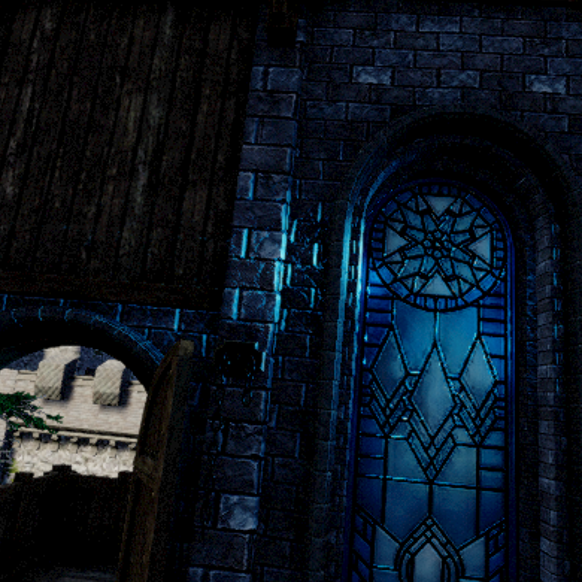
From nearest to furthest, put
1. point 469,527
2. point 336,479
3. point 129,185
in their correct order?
point 336,479
point 469,527
point 129,185

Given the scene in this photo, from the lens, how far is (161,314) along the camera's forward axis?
148 inches

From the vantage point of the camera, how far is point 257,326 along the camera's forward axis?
355 centimetres

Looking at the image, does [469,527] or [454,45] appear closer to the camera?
[469,527]

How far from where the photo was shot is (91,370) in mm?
32814

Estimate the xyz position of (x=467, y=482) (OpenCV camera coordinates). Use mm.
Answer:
(1370, 1490, 3667)

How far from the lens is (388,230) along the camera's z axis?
4.20 metres

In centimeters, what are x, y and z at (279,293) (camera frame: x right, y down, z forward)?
(-9, 2, 364)

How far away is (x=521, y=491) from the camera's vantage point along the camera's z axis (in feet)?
11.8

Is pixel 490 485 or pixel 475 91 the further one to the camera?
pixel 475 91

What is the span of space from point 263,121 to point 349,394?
2.30m

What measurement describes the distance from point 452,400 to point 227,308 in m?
1.95

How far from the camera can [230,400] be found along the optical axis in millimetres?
3415

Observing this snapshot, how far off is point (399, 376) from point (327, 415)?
97 cm

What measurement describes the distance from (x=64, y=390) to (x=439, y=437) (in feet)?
79.9

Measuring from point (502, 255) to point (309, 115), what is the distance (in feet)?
6.62

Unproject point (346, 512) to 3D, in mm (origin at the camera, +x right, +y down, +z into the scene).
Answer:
(431, 1715, 3636)

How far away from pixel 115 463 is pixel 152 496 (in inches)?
928

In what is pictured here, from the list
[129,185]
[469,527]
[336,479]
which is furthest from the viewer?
[129,185]

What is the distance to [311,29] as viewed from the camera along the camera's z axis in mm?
4253

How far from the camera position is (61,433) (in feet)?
77.8

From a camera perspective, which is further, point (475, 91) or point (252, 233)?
point (475, 91)

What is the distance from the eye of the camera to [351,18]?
4.27 m
